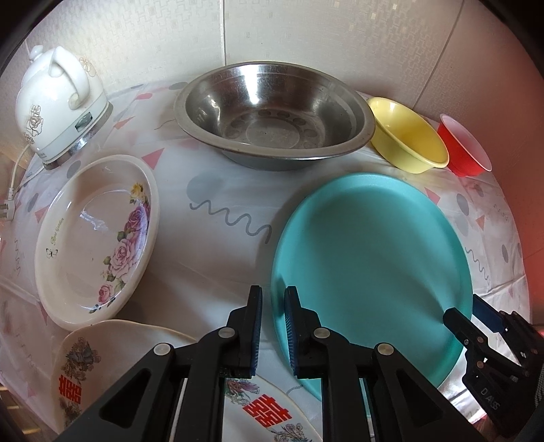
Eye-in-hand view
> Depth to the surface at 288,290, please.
114 millimetres
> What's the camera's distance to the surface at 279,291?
128 millimetres
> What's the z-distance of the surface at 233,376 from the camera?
64 millimetres
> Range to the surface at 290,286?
119 millimetres
